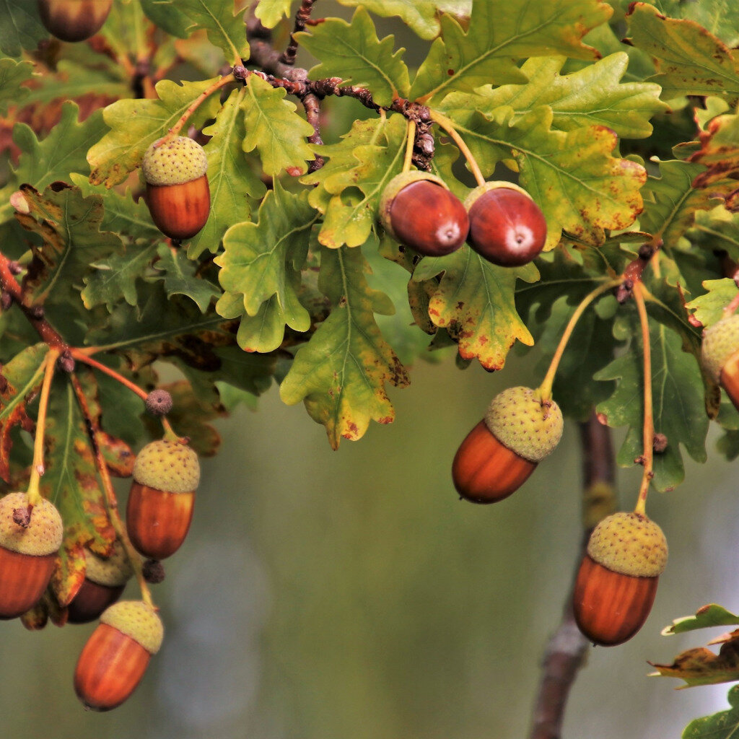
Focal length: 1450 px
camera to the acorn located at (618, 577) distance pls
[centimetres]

32.2 centimetres

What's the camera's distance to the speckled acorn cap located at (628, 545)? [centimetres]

32.3 centimetres

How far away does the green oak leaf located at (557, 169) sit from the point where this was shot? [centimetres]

30.7 centimetres

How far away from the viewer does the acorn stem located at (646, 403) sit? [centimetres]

33.3 centimetres

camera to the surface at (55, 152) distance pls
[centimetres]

37.2 centimetres

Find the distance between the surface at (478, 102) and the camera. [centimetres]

31.4 centimetres

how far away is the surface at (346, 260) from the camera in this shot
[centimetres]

32.5 centimetres

